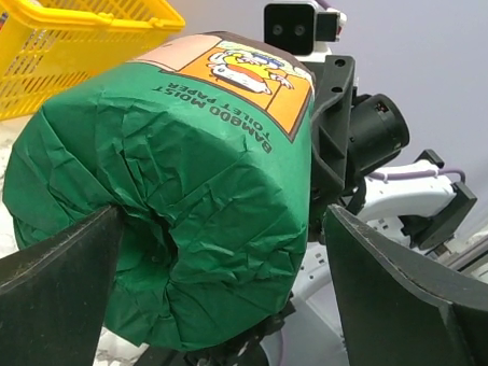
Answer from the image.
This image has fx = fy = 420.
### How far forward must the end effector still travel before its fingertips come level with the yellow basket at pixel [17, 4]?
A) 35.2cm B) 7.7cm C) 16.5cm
A) 35.2cm

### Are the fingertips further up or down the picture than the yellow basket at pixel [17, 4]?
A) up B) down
B) down

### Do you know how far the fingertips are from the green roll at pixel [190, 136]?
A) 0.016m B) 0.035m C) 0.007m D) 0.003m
B) 0.035m

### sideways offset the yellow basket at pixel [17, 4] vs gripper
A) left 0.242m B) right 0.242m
A) left 0.242m

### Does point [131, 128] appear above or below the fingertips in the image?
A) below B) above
B) above

